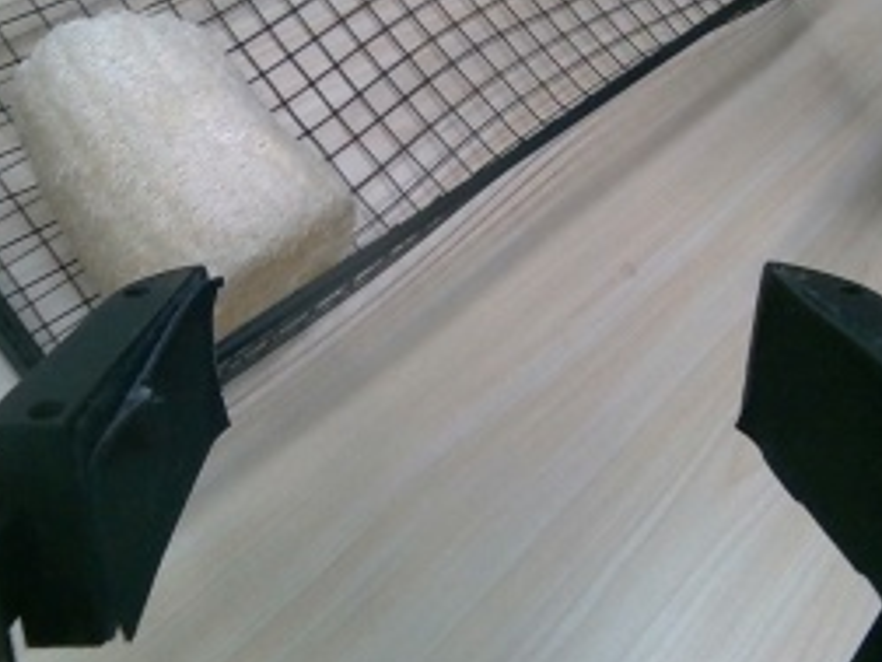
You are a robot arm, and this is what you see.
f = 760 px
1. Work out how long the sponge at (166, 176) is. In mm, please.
84 mm
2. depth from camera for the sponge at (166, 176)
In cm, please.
16.9 cm
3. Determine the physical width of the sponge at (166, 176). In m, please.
0.058 m
